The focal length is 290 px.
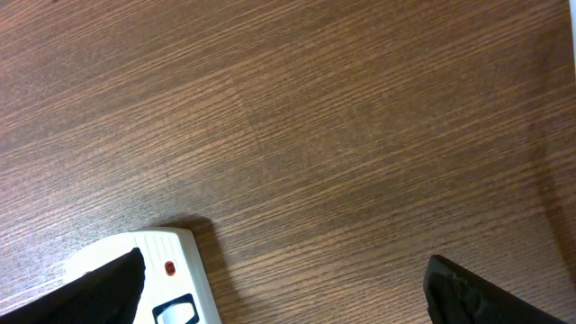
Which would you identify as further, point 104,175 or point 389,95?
point 104,175

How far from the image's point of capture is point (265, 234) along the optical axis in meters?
0.170

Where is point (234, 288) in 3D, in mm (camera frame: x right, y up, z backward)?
(-29, -73, -167)

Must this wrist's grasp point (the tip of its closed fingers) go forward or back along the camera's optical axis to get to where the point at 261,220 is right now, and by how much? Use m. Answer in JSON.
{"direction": "forward", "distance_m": 0.076}

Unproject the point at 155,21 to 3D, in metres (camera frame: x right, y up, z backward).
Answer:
(-0.091, 0.098, -0.203)

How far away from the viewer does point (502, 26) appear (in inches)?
6.58

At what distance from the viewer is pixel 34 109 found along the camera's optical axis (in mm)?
209

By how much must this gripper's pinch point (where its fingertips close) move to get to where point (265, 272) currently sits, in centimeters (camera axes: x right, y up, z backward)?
(-1.1, -2.9, -7.2)

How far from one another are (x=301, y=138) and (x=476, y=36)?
118mm

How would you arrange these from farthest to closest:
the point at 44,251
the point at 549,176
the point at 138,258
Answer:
the point at 44,251 > the point at 549,176 > the point at 138,258

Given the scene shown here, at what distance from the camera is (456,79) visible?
0.167 meters

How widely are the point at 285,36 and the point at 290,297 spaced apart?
0.517 ft

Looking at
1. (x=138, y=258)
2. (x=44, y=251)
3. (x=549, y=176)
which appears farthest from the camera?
(x=44, y=251)

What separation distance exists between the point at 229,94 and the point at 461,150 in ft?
0.459

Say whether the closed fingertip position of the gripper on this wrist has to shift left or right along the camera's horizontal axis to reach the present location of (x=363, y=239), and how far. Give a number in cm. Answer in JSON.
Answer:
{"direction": "right", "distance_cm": 4.3}

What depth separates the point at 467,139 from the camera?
16.1cm

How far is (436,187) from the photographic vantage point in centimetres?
16.0

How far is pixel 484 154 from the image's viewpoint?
0.520ft

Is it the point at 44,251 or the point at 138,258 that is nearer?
the point at 138,258

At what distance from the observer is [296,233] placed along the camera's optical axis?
0.549 ft

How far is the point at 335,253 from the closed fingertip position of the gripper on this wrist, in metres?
0.075

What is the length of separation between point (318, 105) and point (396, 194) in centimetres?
6.8

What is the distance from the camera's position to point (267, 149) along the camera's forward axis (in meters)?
0.177

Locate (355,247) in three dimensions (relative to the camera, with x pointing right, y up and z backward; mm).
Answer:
(39, -48, -162)

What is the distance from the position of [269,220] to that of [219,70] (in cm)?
10.1

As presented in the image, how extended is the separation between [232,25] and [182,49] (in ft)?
0.124

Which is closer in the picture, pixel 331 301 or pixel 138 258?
pixel 138 258
